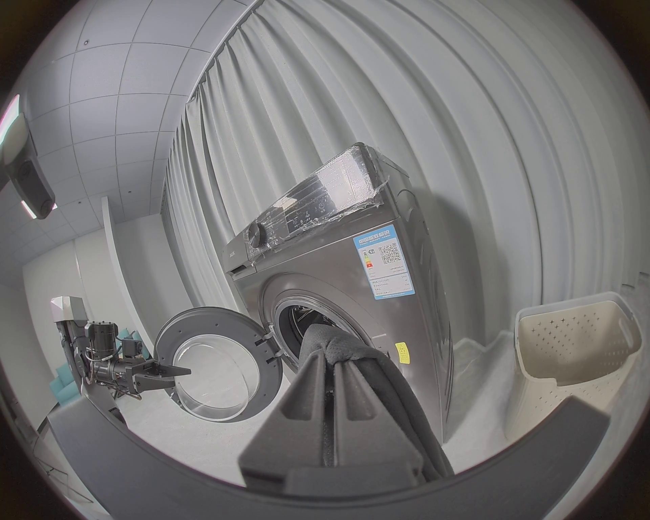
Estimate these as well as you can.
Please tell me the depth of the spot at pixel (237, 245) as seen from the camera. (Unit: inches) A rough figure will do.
Somewhere near 19 inches.

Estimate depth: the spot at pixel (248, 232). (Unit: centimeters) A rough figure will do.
It's about 44 centimeters away.

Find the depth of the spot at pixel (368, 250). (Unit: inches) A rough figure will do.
The depth is 10 inches.

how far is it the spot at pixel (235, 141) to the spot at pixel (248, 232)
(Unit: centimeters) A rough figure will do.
Best guess: 107 centimeters.

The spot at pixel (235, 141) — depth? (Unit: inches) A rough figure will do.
Roughly 40 inches.

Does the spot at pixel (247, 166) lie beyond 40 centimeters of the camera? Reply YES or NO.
YES.

